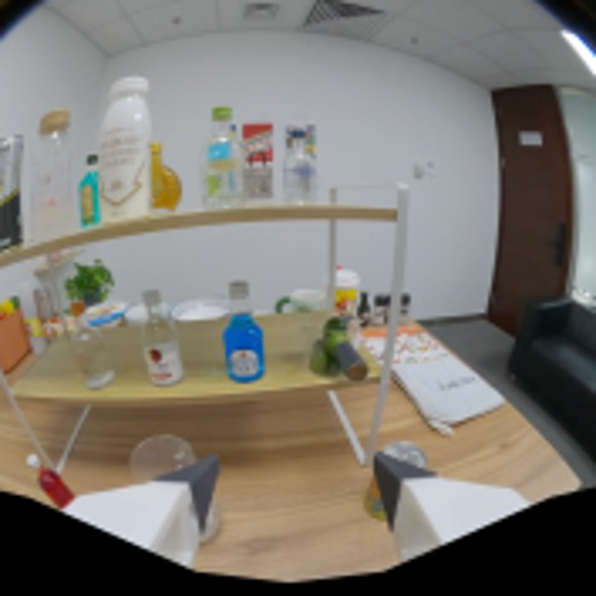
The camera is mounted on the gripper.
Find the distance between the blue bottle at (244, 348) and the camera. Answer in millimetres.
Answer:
273 mm
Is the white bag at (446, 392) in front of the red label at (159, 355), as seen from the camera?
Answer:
no
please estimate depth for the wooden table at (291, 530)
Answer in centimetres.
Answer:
25.8 cm
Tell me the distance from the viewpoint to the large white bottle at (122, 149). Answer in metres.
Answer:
0.193 m
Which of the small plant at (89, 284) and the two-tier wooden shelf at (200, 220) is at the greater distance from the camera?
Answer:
the small plant
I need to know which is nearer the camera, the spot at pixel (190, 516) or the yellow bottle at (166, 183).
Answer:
the spot at pixel (190, 516)
